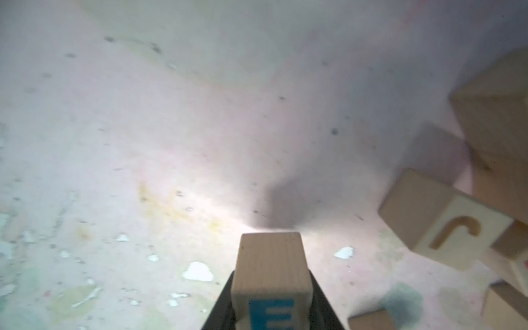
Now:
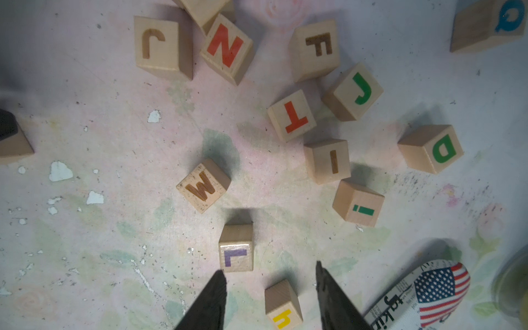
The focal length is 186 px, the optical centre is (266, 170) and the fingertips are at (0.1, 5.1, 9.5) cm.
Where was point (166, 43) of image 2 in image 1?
[475, 239]
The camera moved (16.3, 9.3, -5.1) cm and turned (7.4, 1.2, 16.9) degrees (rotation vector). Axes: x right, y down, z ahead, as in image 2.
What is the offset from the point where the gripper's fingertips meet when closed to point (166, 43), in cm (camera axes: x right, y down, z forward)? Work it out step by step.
Match in image 1: (475, 239)
Lens distortion: small
With the camera's turn undone = (475, 239) rotated by (-7.4, -1.2, -16.9) degrees = (488, 200)
Shift in x = 488 - 166 = 322 px
Pixels from centre = 488 - 266 = 222 px
Depth = (focal length × move right - pixels from centre × move ahead) / shift = (186 × 16.3 - 222 × (-5.1)) / 322 = (3031.8 - (-1132.2)) / 322 = 4164 / 322 = 12.9 cm
Right of the camera ≈ -7.0 cm
Down from the camera ≈ -8.3 cm
Offset = (right, down, depth) - fingertips = (-7.0, -8.3, 12.9) - (0.1, 5.1, 9.5) = (-7.1, -13.4, 3.4) cm
If I closed now, would that point be between the fingertips? no
